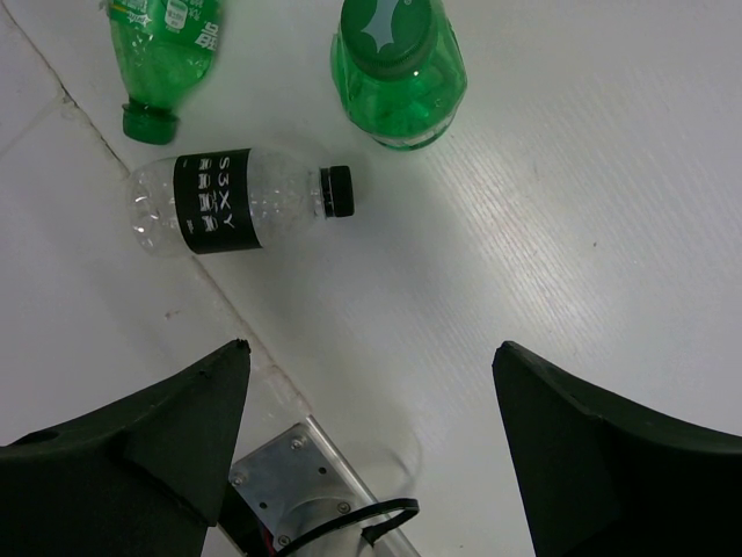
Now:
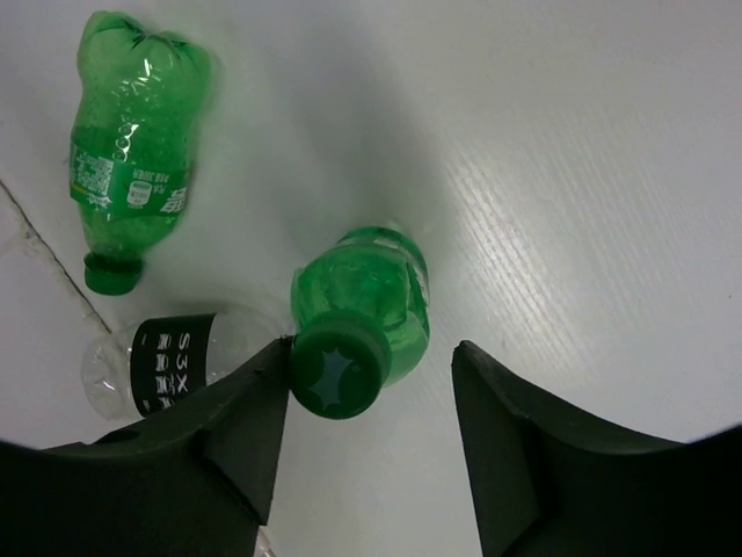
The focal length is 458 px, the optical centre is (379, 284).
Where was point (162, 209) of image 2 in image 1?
[197, 41]
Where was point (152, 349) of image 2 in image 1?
[194, 170]
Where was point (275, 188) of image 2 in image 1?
[303, 27]
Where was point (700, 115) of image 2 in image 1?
out of view
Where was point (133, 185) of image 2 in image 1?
[170, 3]
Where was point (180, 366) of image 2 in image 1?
[222, 183]
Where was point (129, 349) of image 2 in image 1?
[171, 173]
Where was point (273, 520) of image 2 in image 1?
[313, 382]
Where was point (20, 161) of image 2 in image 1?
[54, 25]
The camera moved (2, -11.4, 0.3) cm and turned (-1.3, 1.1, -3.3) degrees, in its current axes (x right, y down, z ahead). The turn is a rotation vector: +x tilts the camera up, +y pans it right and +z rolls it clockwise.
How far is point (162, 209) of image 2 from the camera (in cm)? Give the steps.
In image 1: (197, 41)
Lens distortion: small
Corrected for the turn = (197, 41) rotated by (1.3, -1.1, 3.3) degrees = (199, 15)
Parallax in y = 15 - 209 = -194 px
Pixels from centre = 15 - 284 = -269 px
Depth = (focal length * move down - pixels from centre * move ahead) / parallax = (458 * (-11.4) - (-269) * 0.3) / (-194) = (-5221.2 - (-80.7)) / (-194) = -5140.5 / (-194) = 26.5 cm
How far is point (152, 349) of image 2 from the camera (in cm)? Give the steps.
In image 1: (194, 170)
Lens distortion: small
Corrected for the turn = (194, 170) rotated by (1.3, -1.1, 3.3) degrees = (190, 147)
Parallax in y = 147 - 349 = -202 px
Pixels from centre = 147 - 284 = -137 px
Depth = (focal length * move down - pixels from centre * move ahead) / parallax = (458 * (-11.4) - (-137) * 0.3) / (-202) = (-5221.2 - (-41.1)) / (-202) = -5180.1 / (-202) = 25.6 cm
